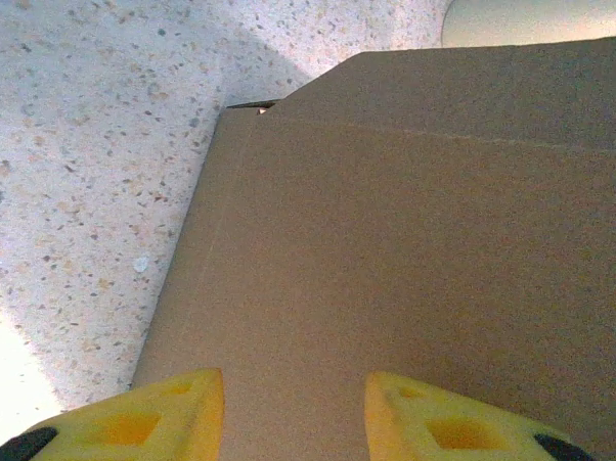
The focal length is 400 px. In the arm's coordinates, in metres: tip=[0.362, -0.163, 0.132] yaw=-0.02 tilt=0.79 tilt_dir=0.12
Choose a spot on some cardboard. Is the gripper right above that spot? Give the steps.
Cardboard: pixel (407, 220)
Where the gripper would land: (102, 252)
Error right in the image ≈ 0.039 m
Error up in the image ≈ 0.034 m
Image right, in the arm's axes = (cos(yaw), sin(yaw)) = (cos(-0.02), sin(-0.02)) = (1.000, -0.020)
Image up, in the arm's axes = (-sin(yaw), cos(yaw)) = (0.020, 1.000)
Move = error right × image right + error up × image up = 0.039 × (1.000, -0.020) + 0.034 × (0.020, 1.000) = (0.040, 0.033) m
New position = tip + move = (0.362, -0.163) + (0.040, 0.033) = (0.402, -0.130) m
Length of the move = √(0.040² + 0.033²) = 0.052 m
Lined up (within 0.02 m)? 0.052 ≥ 0.02, so no
